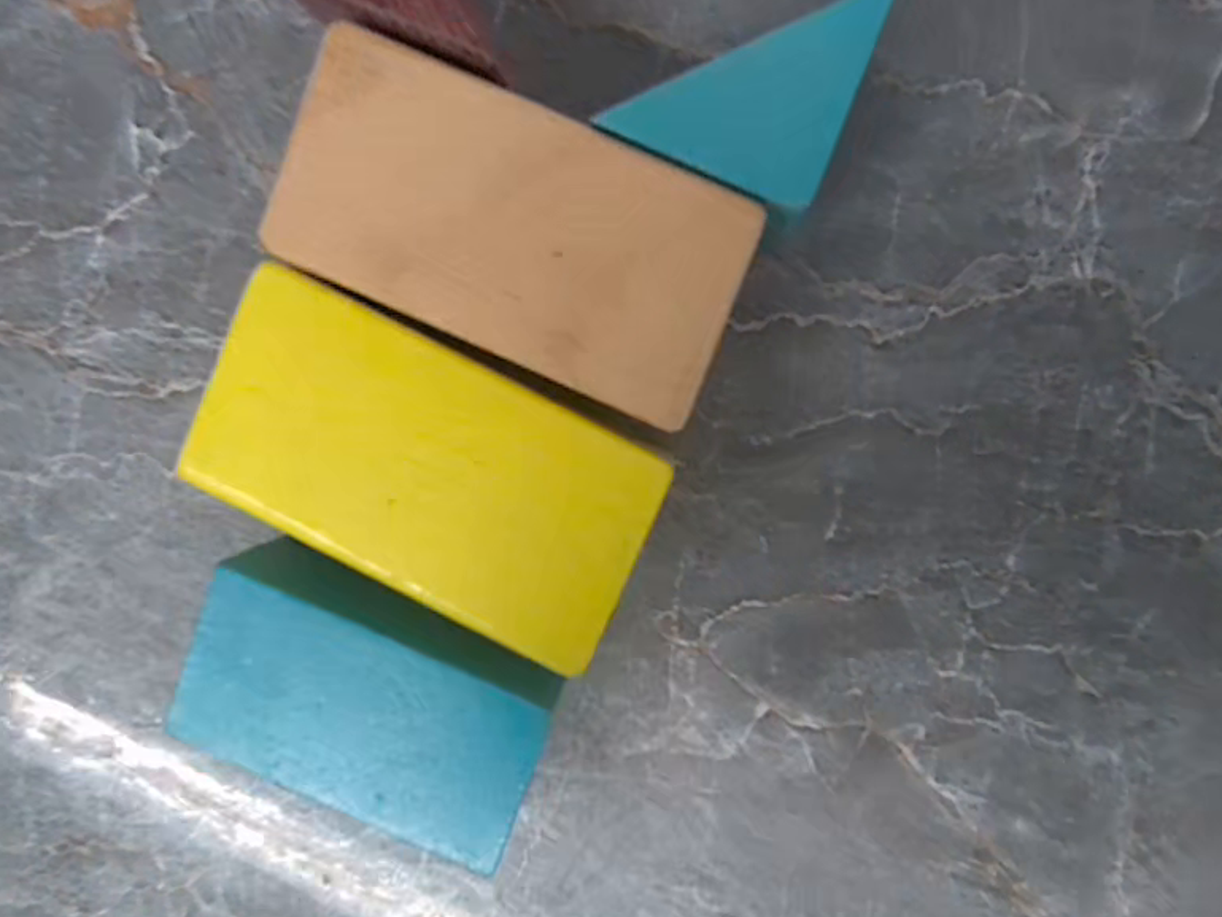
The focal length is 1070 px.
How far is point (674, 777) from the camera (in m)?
0.172
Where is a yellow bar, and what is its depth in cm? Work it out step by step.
Pixel: (383, 447)
Opposite edges: (216, 362), (629, 575)
Apparent size = sqrt((629 - 216)^2 + (575 - 362)^2) = 465 px
Physical size ≈ 6.0 cm
Depth = focal length * physical size / apparent size = 1070 * 6.0 / 465 = 13.8 cm
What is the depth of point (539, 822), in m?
0.174
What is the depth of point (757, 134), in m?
0.134
